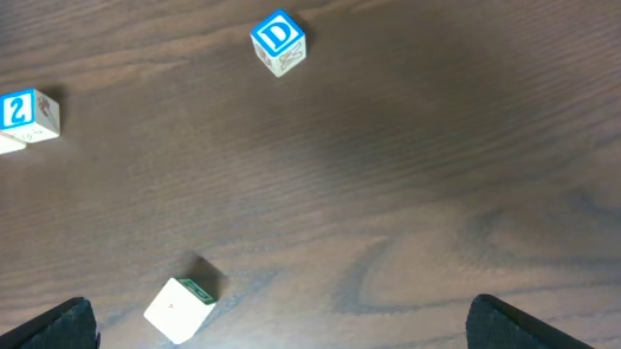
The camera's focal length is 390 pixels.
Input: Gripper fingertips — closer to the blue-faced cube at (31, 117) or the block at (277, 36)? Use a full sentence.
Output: Of the blue-faced cube at (31, 117) and the block at (277, 36), the one closer to the gripper's fingertips is the block.
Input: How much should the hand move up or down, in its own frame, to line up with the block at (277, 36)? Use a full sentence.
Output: In the tool frame, the vertical correction needed to align with the block at (277, 36) is 55 mm up.
